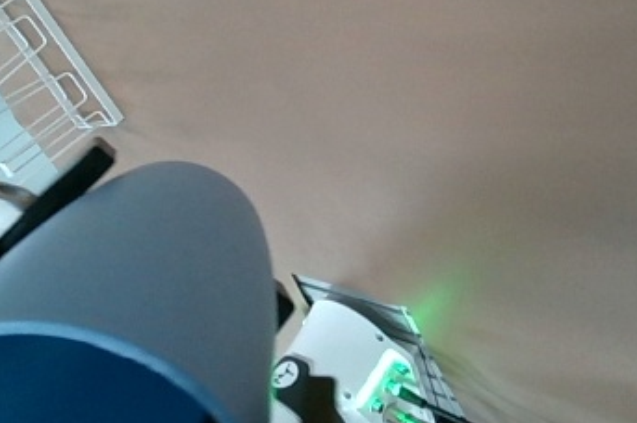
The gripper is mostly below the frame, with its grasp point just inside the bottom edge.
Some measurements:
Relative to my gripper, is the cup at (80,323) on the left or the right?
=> The cup at (80,323) is positioned to the gripper's left.
